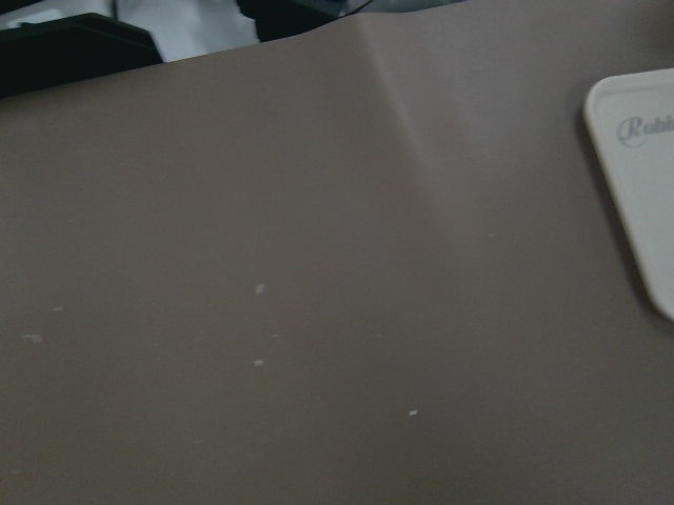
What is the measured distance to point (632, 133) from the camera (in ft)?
1.406

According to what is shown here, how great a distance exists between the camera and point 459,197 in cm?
39.2

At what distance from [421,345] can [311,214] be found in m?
0.128

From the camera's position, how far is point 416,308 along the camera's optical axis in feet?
1.203

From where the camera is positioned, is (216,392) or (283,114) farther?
(283,114)

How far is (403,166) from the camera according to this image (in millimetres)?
391

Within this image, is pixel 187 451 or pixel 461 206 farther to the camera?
pixel 461 206

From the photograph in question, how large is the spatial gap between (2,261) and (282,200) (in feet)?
0.646

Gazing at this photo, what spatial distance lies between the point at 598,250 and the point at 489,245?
93 mm

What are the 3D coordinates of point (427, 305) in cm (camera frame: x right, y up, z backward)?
(6.7, -3.8, -36.9)

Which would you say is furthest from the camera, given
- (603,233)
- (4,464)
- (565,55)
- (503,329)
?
(565,55)

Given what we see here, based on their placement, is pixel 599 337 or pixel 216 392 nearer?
pixel 216 392

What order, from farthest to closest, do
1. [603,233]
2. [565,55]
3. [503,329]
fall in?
[565,55] → [603,233] → [503,329]

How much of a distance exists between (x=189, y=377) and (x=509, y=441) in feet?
0.761

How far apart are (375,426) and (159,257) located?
194 millimetres

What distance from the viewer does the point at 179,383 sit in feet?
1.091

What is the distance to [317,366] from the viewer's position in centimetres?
34.7

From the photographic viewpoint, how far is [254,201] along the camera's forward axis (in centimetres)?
36.8

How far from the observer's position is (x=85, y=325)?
0.333m

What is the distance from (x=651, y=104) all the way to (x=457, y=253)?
0.239m

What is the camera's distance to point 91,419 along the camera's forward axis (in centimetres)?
32.0

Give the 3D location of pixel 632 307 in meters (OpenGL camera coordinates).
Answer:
(0.235, -0.042, -0.390)

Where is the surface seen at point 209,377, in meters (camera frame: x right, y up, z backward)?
(-0.088, -0.084, -0.336)
